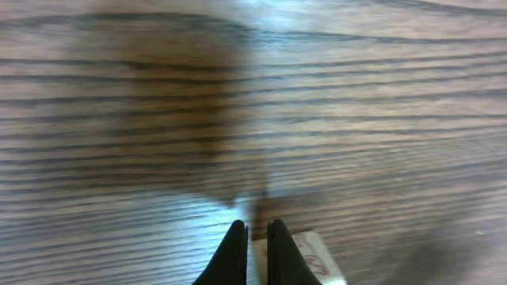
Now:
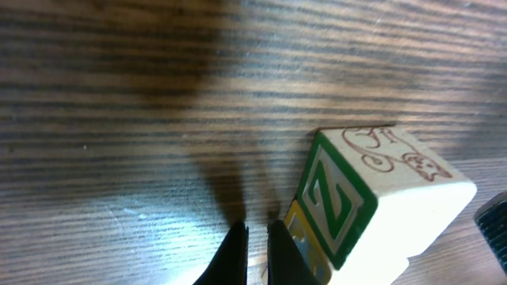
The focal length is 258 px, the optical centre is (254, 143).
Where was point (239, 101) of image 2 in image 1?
[190, 232]
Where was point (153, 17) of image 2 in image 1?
[132, 203]
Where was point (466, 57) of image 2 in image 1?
[345, 178]
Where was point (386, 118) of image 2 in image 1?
[303, 225]
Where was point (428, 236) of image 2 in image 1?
out of view
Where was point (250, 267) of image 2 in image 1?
out of view
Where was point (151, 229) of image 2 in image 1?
out of view
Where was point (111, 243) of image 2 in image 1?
out of view
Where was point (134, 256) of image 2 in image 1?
out of view
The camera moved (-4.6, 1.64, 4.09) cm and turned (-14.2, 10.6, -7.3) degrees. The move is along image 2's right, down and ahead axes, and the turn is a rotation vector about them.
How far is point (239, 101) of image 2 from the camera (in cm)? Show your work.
Match in image 1: (190, 232)
Lens distortion: small
With the camera's turn undone = (190, 232) rotated by (14.2, -10.6, 7.3) degrees = (134, 156)
Shift in x = 134 - 239 = -105 px
Pixels from centre = 134 - 254 = -120 px
Depth = (focal length × move right - pixels from centre × move ahead) / shift = (258 × (-4.6) - (-120) × 4.09) / (-105) = (-1186.8 - (-490.8)) / (-105) = -696 / (-105) = 6.6 cm
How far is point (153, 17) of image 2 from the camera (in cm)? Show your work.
Match in image 1: (132, 203)
Lens distortion: small
With the camera's turn undone = (132, 203) rotated by (14.2, -10.6, 7.3) degrees = (67, 120)
Shift in y = 120 - 17 = 103 px
Pixels from centre = 120 - 143 = -23 px
Depth = (focal length × move down - pixels from centre × move ahead) / shift = (258 × 1.64 - (-23) × 4.09) / 103 = (423.12 - (-94.07)) / 103 = 517.19 / 103 = 5.0 cm
